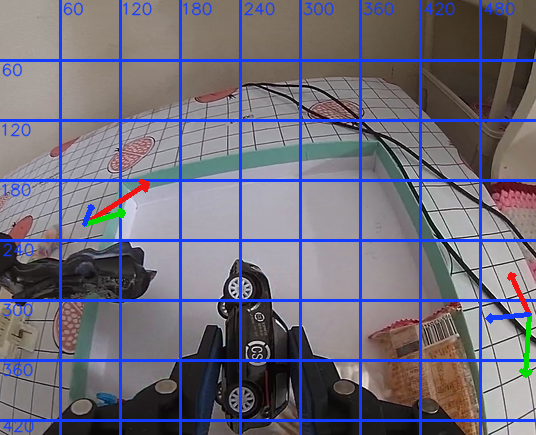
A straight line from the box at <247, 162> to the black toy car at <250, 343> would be 6.5 inches long.
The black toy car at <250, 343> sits 3.8 inches from the camera.
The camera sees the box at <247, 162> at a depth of 9.2 inches.
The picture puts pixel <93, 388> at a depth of 5.2 inches.
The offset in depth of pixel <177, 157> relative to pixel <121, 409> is 9.4 inches.
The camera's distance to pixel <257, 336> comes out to 3.9 inches.
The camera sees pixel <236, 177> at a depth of 9.5 inches.
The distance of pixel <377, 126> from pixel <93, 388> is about 14.1 inches.
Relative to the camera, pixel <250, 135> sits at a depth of 12.0 inches.
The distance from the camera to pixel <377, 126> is 11.6 inches.
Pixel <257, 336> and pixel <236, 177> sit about 6.5 inches from each other.
